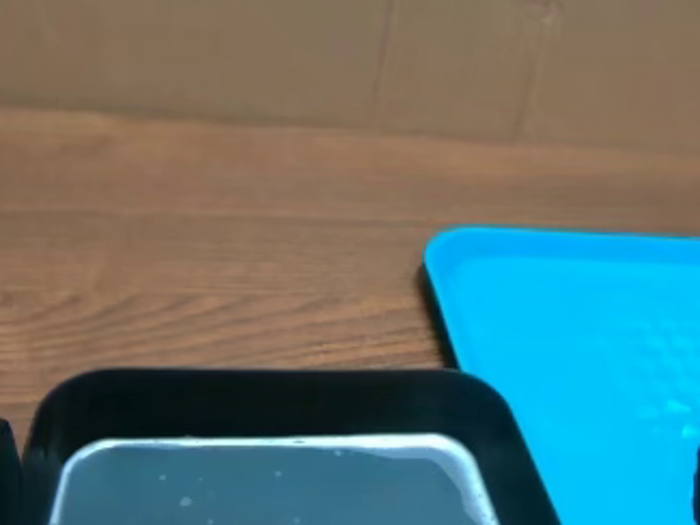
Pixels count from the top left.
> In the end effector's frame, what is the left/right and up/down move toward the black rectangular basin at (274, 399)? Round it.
4 centimeters left, 13 centimeters down
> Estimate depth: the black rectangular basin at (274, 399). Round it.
30 centimeters
